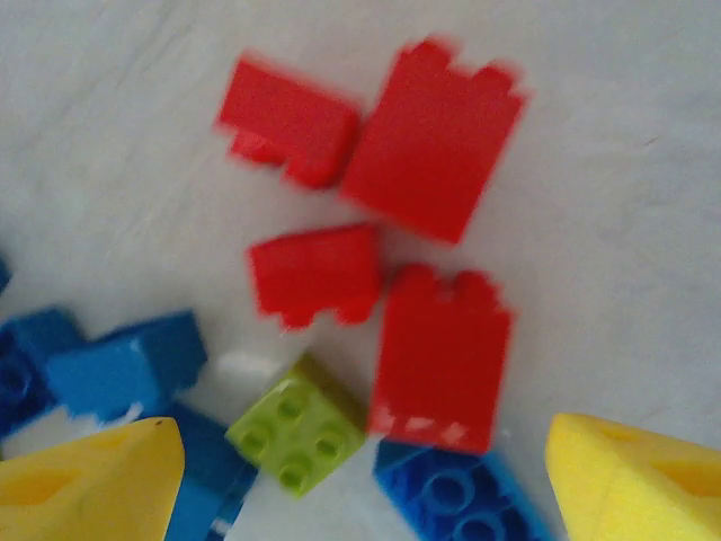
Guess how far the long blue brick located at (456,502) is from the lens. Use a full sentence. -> Measured from the camera, the long blue brick located at (456,502) is 12.7 cm away.
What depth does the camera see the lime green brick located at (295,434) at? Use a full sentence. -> From where the picture was taken, the lime green brick located at (295,434) is about 13.1 cm away.
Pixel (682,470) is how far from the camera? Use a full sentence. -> Pixel (682,470) lies at roughly 6.9 cm from the camera.
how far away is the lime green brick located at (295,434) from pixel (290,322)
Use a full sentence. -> The actual distance between pixel (290,322) and the lime green brick located at (295,434) is close to 3.7 cm.
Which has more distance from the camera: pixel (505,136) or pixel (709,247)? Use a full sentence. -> Of the two, pixel (709,247) and pixel (505,136), the farther is pixel (709,247).
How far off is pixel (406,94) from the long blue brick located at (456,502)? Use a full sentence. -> The distance from the long blue brick located at (456,502) to pixel (406,94) is 11.1 cm.
